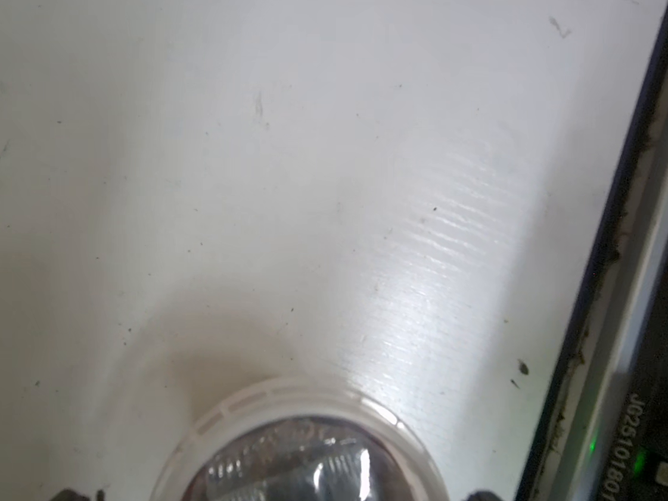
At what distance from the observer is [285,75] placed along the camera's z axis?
156 millimetres

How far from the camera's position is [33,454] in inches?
4.66

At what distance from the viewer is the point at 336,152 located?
0.16 metres

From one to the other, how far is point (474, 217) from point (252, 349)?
0.10 m

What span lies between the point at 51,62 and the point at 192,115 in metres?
0.05

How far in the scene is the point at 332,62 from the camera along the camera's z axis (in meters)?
0.16

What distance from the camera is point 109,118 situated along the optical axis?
139 mm

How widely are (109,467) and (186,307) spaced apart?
0.191 feet

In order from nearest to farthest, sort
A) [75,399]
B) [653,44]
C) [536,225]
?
[75,399] → [536,225] → [653,44]

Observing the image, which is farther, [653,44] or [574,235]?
[653,44]

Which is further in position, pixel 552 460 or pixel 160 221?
pixel 552 460

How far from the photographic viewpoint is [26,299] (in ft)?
0.41

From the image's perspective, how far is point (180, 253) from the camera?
13.8 cm

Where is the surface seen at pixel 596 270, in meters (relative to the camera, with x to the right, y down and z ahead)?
(0.103, 0.009, 0.177)

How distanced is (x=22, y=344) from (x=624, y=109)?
0.25m

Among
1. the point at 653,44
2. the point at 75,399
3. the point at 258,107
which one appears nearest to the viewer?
the point at 75,399

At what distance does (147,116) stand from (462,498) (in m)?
0.18

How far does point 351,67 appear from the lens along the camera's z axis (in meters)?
0.16

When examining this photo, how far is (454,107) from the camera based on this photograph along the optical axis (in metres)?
0.17

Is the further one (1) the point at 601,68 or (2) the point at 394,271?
(1) the point at 601,68

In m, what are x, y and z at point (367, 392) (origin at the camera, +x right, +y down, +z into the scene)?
(0.012, 0.050, 0.148)

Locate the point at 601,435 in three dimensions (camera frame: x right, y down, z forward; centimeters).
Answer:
(9.9, 6.6, 16.1)

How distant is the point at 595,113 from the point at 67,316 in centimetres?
21.8
